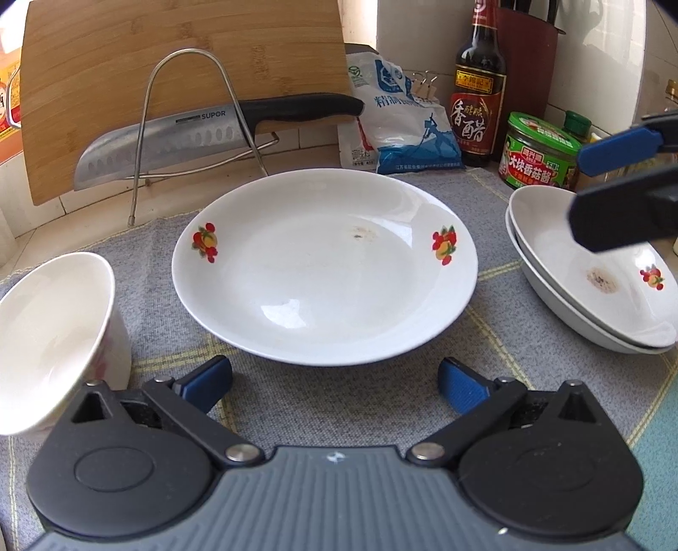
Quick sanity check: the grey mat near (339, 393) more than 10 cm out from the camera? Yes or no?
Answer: Yes
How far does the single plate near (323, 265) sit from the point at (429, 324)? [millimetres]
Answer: Around 88 mm
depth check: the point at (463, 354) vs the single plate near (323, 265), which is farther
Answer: The single plate near (323, 265)
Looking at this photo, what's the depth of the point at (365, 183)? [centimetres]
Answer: Around 24 cm
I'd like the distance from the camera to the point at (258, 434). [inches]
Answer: Around 5 in
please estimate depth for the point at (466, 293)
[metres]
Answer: Around 0.15 m
